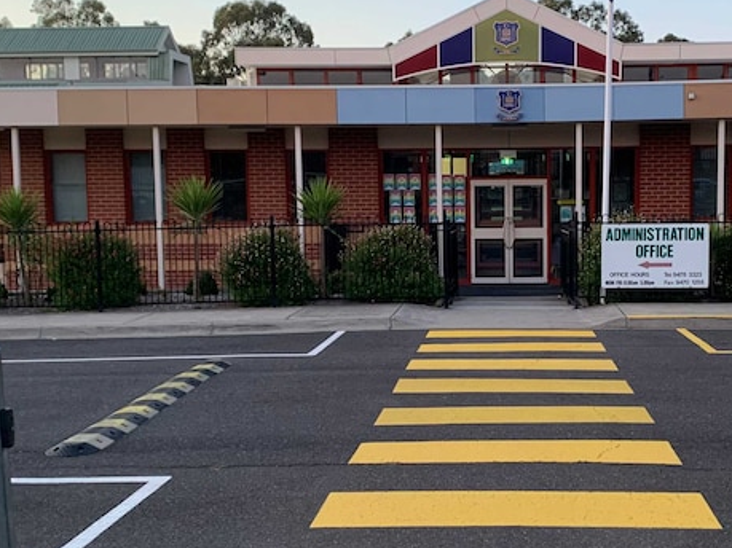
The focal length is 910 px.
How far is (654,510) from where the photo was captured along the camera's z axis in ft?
18.4

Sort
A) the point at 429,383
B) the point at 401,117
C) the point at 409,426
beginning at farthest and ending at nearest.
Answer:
the point at 401,117, the point at 429,383, the point at 409,426

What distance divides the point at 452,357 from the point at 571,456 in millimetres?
4545

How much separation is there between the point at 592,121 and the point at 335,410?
38.2 feet

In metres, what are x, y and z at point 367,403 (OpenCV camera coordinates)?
(0.03, 1.26, 8.94)

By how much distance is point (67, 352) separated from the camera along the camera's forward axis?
13.1 metres

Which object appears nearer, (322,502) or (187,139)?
(322,502)

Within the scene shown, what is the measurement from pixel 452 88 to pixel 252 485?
13025mm

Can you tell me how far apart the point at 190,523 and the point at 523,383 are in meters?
4.68

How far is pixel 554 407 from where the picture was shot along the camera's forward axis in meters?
8.49

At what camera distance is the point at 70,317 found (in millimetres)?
16148

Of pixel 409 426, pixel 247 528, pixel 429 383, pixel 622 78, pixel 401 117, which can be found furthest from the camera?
pixel 622 78

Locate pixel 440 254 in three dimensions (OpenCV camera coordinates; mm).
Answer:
(1415, -375, 16999)

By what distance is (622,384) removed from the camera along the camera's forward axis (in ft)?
30.7

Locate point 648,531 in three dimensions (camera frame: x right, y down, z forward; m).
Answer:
(1.68, 1.54, 5.29)

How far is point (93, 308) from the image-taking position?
17054 millimetres

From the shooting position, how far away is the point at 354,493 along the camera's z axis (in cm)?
625

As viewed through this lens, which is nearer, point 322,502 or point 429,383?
point 322,502

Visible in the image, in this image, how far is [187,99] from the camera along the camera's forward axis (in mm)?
18944

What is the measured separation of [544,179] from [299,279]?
619cm

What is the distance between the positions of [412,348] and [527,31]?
33.7ft

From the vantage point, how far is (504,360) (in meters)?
11.0
